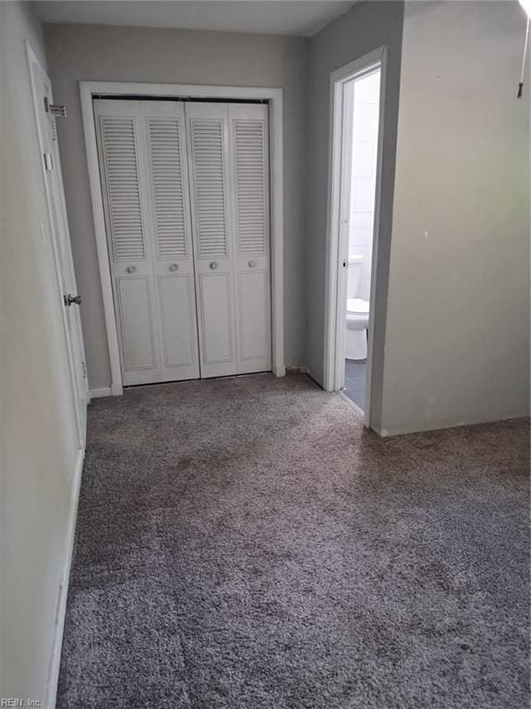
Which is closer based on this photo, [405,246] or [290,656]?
[290,656]

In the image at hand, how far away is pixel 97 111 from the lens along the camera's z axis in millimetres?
3236

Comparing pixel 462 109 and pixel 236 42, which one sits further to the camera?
pixel 236 42

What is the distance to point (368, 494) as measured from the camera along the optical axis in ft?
8.04

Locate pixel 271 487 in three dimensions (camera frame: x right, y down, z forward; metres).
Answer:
(0.03, 0.65, 2.51)

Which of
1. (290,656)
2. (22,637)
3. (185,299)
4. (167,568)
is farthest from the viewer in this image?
(185,299)

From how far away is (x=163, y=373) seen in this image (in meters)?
3.84

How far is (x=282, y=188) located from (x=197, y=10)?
120 cm

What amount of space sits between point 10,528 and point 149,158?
9.16ft

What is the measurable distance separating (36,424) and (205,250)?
2.28 metres

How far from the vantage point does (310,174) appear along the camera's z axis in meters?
3.60

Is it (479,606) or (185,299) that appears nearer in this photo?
(479,606)

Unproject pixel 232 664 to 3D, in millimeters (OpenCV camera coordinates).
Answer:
(-103, 962, 1588)

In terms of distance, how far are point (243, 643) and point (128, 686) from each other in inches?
14.4

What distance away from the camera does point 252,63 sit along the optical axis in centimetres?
337

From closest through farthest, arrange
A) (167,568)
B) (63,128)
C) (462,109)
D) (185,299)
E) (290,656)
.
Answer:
(290,656), (167,568), (462,109), (63,128), (185,299)

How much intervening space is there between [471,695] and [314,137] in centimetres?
318

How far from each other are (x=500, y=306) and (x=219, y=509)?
197 cm

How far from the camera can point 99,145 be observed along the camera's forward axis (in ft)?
10.8

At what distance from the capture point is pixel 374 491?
2.47 meters

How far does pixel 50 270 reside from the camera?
228 centimetres

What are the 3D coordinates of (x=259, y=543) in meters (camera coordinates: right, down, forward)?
(-0.02, 0.78, 2.12)

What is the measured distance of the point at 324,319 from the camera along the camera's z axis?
142 inches
